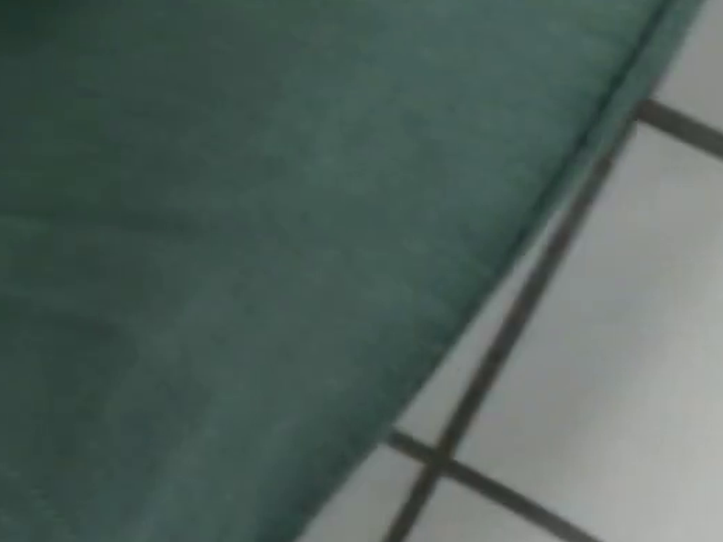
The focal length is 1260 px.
<question>Roughly how far is the surface at (31,284) from the surface at (14,353) in the actual scene (mm)? Format: JSON</question>
<answer>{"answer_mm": 10}</answer>
<question>The surface at (37,115) — depth (mm)? Format: JSON</question>
<answer>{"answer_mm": 158}</answer>
<question>Distance of the surface at (631,351) relative to the surface at (37,115) (mm)? Format: JSON</question>
<answer>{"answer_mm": 77}</answer>
<question>I want to know how far the surface at (631,351) is from the camera. Give it in mm. Format: JSON</question>
<answer>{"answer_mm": 150}</answer>
